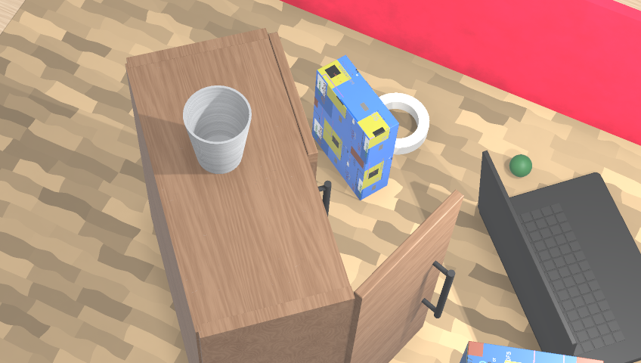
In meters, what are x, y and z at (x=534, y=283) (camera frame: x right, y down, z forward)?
(0.328, 0.157, 1.885)

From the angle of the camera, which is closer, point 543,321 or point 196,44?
point 196,44

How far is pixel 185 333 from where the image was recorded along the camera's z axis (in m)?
1.812

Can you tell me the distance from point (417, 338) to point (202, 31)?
70.6 cm

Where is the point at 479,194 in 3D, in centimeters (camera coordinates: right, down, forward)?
(26.7, 2.2, 205.9)

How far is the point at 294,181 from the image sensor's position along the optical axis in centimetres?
160.1

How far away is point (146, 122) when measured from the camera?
1.634 m

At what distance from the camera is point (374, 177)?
2.069m

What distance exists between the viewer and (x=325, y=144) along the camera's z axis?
6.992 ft

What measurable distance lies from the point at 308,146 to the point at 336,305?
0.227 m

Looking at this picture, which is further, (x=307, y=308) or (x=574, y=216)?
(x=574, y=216)

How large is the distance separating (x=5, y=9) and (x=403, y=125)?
4.363 ft

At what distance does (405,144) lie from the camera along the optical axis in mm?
2145

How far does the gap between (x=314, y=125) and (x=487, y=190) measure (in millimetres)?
337

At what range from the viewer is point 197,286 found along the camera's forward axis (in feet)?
5.002

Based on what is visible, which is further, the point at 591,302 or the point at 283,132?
the point at 591,302

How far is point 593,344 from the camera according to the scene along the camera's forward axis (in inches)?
78.57
